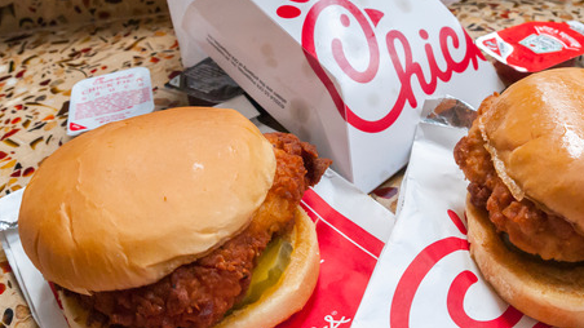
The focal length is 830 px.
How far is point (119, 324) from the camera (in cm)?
29.9
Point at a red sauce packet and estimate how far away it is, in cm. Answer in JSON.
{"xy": [538, 45], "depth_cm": 45.4}
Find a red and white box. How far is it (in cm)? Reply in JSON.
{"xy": [340, 48], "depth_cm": 37.3}
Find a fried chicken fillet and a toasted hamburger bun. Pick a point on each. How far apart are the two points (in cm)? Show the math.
Fried chicken fillet: pixel (216, 267), depth: about 29.6 cm
Toasted hamburger bun: pixel (159, 226), depth: about 28.9 cm
Gap across the image: about 2.4 cm
Depth gap = 29.6 - 28.9 = 0.7 cm
Total distance = sqrt(gap across the image^2 + depth gap^2) = sqrt(2.4^2 + 0.7^2) = 2.5 cm
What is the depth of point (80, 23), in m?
0.51
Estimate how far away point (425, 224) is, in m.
0.34
